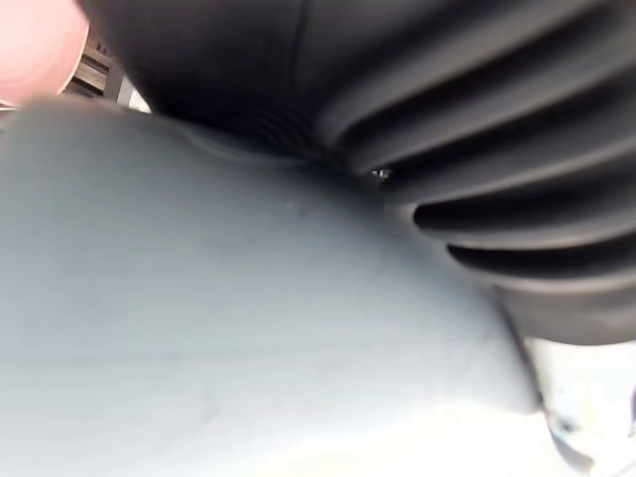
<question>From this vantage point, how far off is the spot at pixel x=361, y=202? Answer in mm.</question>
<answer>Depth: 70 millimeters.</answer>
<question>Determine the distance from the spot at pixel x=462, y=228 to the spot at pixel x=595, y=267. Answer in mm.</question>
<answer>~27 millimeters</answer>
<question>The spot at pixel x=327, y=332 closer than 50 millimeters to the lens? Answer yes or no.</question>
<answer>no</answer>
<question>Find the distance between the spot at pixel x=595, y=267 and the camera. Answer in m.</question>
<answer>Roughly 0.063 meters.</answer>
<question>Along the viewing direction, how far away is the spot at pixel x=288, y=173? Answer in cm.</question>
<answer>The spot at pixel x=288, y=173 sits about 6.5 centimeters away.</answer>
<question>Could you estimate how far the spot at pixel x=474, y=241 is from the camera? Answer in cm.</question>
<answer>Roughly 6.8 centimeters.</answer>
